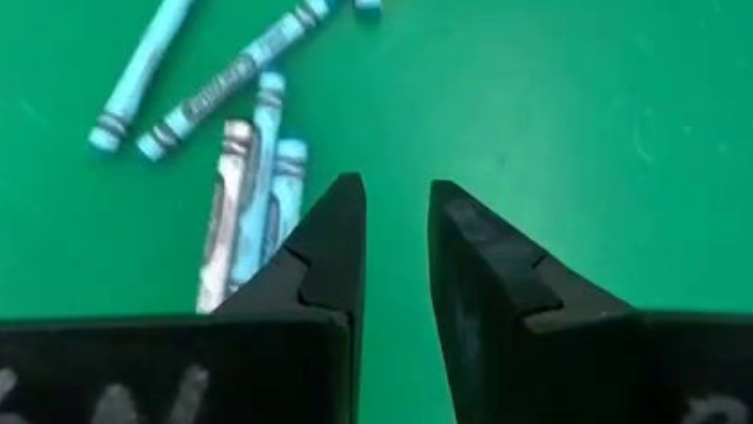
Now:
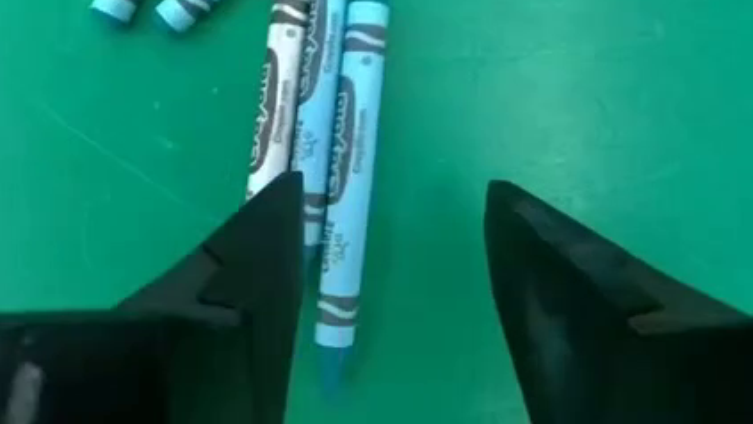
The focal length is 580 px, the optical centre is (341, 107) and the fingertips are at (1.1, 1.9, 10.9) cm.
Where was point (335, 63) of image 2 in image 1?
[267, 185]
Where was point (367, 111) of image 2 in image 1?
[289, 221]
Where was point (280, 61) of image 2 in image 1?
[226, 182]
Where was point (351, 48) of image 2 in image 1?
[279, 174]
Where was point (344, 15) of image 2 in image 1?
[274, 149]
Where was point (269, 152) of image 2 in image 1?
[216, 250]
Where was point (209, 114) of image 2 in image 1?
[173, 222]
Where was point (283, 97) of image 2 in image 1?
[228, 209]
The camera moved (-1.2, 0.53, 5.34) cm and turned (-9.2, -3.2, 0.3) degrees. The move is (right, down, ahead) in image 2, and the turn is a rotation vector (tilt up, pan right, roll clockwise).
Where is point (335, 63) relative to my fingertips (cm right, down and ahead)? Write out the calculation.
Match in image 1: (267, 185)
Lens distortion: small
Without the rotation = (267, 185) rotated by (9.2, 3.2, -0.3) degrees = (300, 92)
Disparity in x = 300 - 335 = -35 px
Pixels from centre = 300 - 341 = -41 px
Depth = (focal length * move right - pixels from centre * move ahead) / disparity = (580 * (-1.2) - (-41) * 5.34) / (-35) = (-696 - (-218.94)) / (-35) = -477.06 / (-35) = 13.6 cm
Right of the camera = (x - centre x) * depth / focal length = (335 - 341) * 13.6 / 580 = -0.1 cm
Down from the camera = (y - centre y) * depth / focal length = (63 - 107) * 13.6 / 580 = -1.0 cm
From the fingertips = (right, down, depth) - fingertips = (-0.1, -1.0, 13.6) - (1.1, 1.9, 10.9) = (-1.2, -2.9, 2.7) cm
Between the fingers? no
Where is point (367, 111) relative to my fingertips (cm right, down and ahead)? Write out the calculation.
Match in image 1: (289, 221)
Lens distortion: small
Without the rotation = (289, 221) rotated by (9.2, 3.2, -0.3) degrees = (323, 126)
Disparity in x = 323 - 367 = -44 px
Pixels from centre = 323 - 341 = -18 px
Depth = (focal length * move right - pixels from centre * move ahead) / disparity = (580 * (-1.2) - (-18) * 5.34) / (-44) = (-696 - (-96.12)) / (-44) = -599.88 / (-44) = 13.6 cm
Right of the camera = (x - centre x) * depth / focal length = (367 - 341) * 13.6 / 580 = 0.6 cm
Down from the camera = (y - centre y) * depth / focal length = (111 - 107) * 13.6 / 580 = 0.1 cm
From the fingertips = (right, down, depth) - fingertips = (0.6, 0.1, 13.6) - (1.1, 1.9, 10.9) = (-0.5, -1.8, 2.7) cm
Between the fingers? no
